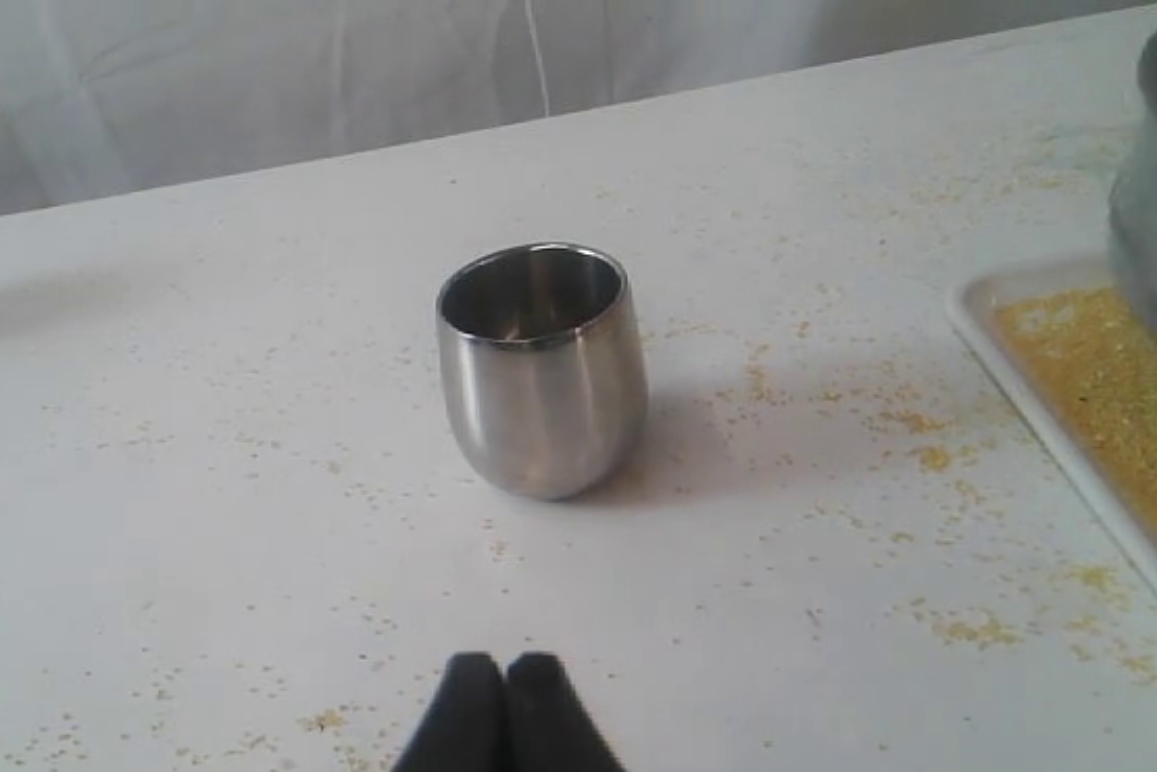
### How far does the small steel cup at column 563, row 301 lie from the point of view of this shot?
15.1 in

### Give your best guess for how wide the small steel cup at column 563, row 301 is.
2.7 in

